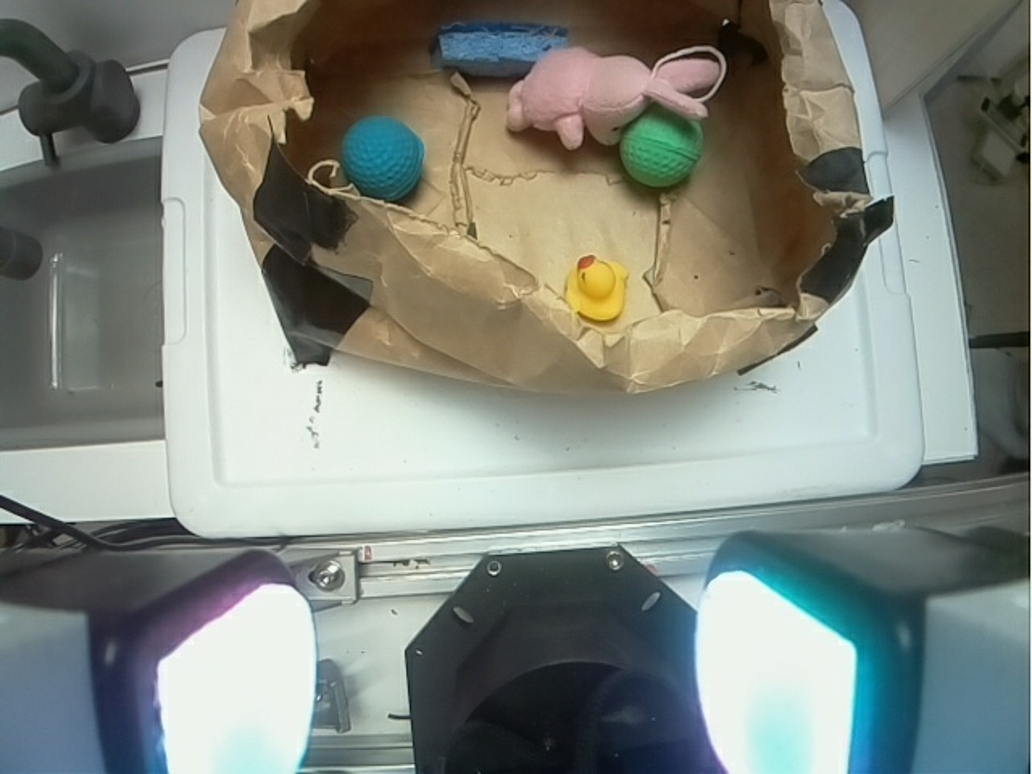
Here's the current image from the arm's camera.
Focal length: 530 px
Looking at the picture, what's the actual width of the green ball at (661,147)? Answer in a sentence.
Answer:
It's about 40 mm across.
what is distance of the blue sponge to the camera
Tell me briefly.
Answer:
Roughly 269 mm.
How distant is the teal ball at (382,158) from the yellow duck at (597,287)? Tell me briefly.
Answer:
Around 122 mm, point to point.
